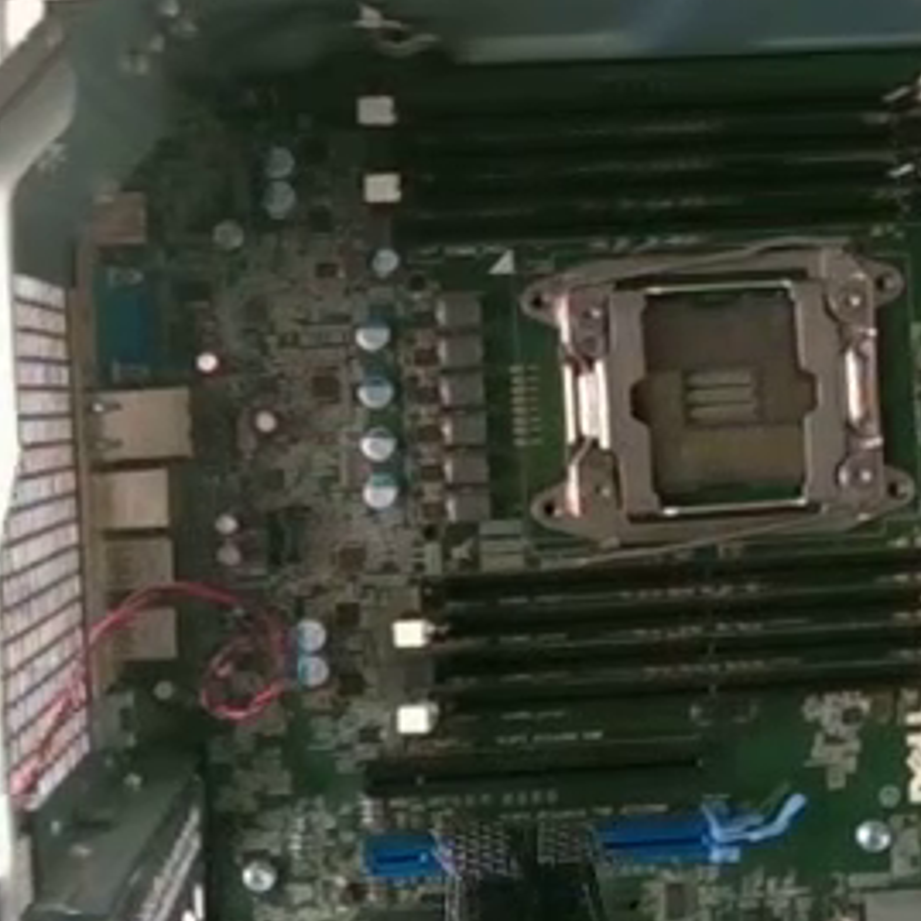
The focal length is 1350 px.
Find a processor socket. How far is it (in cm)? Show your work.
Pixel: (717, 371)
Edges: (566, 399), (877, 388)
Apparent span = sqrt((877 - 566)**2 + (399 - 388)**2) = 311 px
Physical span ~ 8.3 cm
Distance = focal length * physical span / apparent span = 1350 * 8.3 / 311 = 36.0 cm
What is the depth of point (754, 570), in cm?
35.9
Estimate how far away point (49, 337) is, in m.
0.307
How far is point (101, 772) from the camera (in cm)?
32.2
